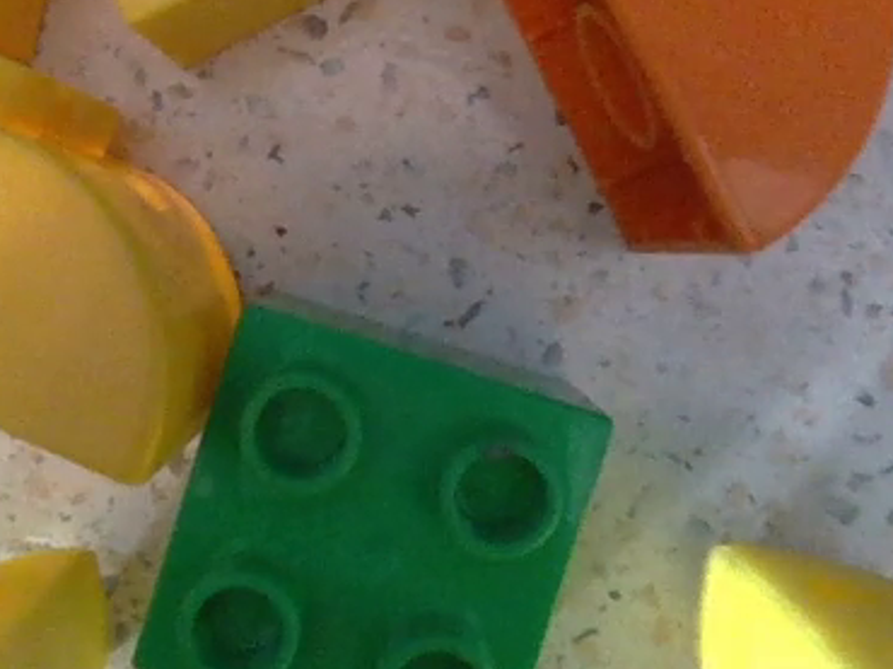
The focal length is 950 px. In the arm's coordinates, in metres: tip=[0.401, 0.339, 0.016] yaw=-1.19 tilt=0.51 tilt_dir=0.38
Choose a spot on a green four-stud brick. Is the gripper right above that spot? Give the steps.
Green four-stud brick: at (372, 566)
Going straight down, the gripper lands at: (401, 592)
Error right in the image ≈ -0.002 m
Error up in the image ≈ 0.007 m
Image right, in the arm's axes = (cos(yaw), sin(yaw)) = (cos(-1.19), sin(-1.19)) = (0.372, -0.928)
Image up, in the arm's axes = (-sin(yaw), cos(yaw)) = (0.928, 0.372)
Move = error right × image right + error up × image up = -0.002 × (0.372, -0.928) + 0.007 × (0.928, 0.372) = (0.006, 0.004) m
Target = tip + move = (0.401, 0.339) + (0.006, 0.004) = (0.407, 0.343) m
Distance to move = √(0.006² + 0.004²) = 0.007 m
Lined up (within 0.02 m)? 0.007 < 0.02, so yes
